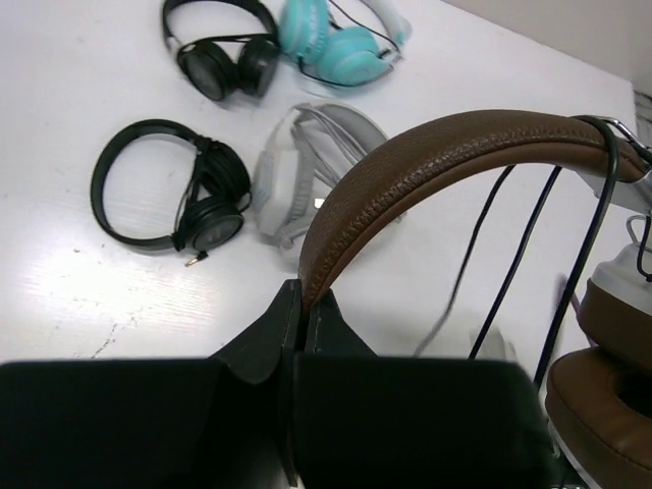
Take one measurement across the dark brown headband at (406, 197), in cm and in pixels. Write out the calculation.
True size ≈ 8.8 cm
Edges: (304, 243), (580, 120)
Apparent size = √((580 - 304)² + (243 - 120)²) = 302 px
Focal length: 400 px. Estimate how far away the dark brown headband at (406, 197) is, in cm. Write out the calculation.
Depth = focal length × true size / apparent size = 400 × 8.8 / 302 = 11.7 cm
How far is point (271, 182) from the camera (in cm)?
42.2
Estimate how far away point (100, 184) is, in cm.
43.6
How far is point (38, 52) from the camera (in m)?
0.456
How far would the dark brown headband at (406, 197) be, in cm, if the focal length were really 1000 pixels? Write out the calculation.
Depth = focal length × true size / apparent size = 1000 × 8.8 / 302 = 29.1 cm
